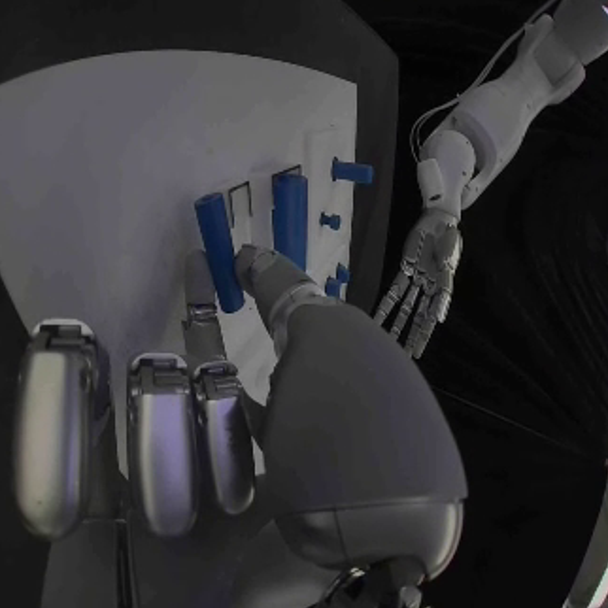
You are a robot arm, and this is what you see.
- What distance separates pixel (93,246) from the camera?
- 86 millimeters, roughly.
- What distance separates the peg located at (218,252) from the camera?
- 126 millimeters, roughly.
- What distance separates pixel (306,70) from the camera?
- 205 millimeters, roughly.
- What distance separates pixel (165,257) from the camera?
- 123 millimeters, roughly.
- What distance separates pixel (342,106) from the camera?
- 284 millimeters, roughly.
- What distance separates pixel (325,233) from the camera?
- 294 millimeters, roughly.
